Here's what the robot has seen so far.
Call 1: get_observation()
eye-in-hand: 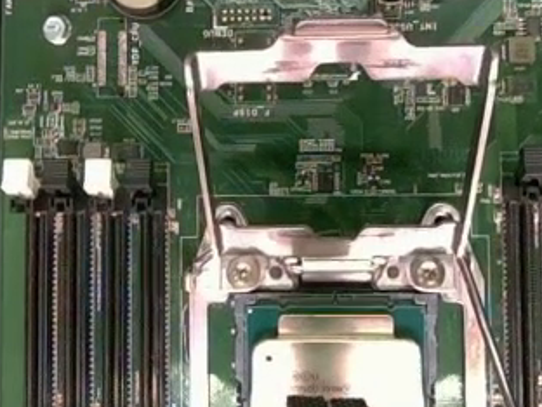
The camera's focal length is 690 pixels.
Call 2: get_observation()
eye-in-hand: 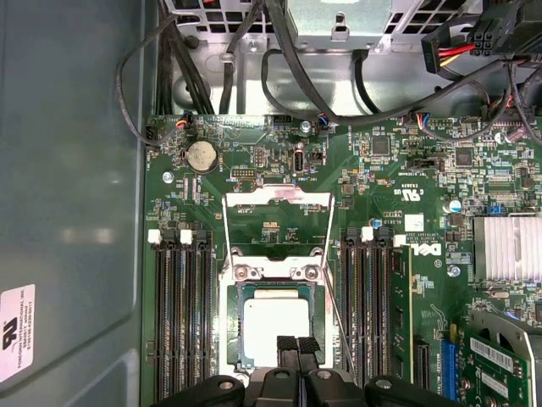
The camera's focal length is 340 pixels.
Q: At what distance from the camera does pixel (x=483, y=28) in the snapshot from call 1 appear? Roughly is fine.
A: It's about 0.18m away.
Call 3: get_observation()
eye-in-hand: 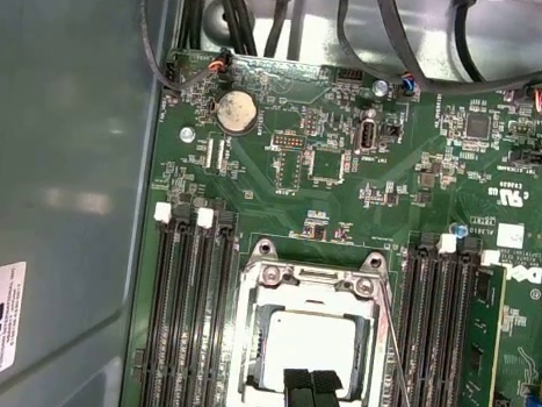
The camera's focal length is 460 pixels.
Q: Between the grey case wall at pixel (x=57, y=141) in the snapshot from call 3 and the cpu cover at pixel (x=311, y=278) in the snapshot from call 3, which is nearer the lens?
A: The grey case wall is closer to the camera.
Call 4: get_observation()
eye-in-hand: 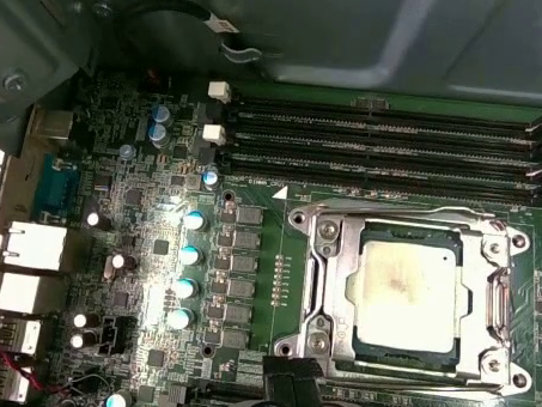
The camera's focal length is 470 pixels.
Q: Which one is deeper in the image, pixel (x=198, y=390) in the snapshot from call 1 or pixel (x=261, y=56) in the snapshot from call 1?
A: Pixel (x=198, y=390) in the snapshot from call 1, I'd say.
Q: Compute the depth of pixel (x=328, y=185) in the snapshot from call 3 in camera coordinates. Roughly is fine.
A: 0.23m.
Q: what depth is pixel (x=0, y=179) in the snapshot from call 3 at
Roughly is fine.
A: I'd estimate 0.11m.
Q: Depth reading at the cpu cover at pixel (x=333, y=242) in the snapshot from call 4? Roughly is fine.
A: It's roughly 0.20m from the lens.
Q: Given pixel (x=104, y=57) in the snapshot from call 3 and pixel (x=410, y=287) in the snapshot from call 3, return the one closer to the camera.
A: Pixel (x=104, y=57) in the snapshot from call 3, it seems.
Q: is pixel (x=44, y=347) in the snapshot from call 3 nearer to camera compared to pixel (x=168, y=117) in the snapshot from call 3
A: Yes.
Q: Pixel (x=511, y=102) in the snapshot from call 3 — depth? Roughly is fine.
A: Approximately 0.23m.
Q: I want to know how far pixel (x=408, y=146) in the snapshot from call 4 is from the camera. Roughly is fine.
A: The depth is 0.21m.
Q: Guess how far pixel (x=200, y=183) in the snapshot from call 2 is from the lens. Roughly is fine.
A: Somewhere near 0.23m.
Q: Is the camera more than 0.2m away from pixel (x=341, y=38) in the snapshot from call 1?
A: No.
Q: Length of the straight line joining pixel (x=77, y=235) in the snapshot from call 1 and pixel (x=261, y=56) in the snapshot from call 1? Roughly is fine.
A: It's about 0.08m.
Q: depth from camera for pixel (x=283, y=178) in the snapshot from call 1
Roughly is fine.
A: Approximately 0.18m.
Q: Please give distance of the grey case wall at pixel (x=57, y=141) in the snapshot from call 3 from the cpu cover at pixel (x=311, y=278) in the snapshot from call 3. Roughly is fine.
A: Straight line: 0.13m.
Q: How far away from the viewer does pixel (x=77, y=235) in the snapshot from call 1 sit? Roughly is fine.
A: The camera is 0.18m from pixel (x=77, y=235) in the snapshot from call 1.
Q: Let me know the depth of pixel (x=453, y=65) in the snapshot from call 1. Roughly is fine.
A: That's 0.13m.
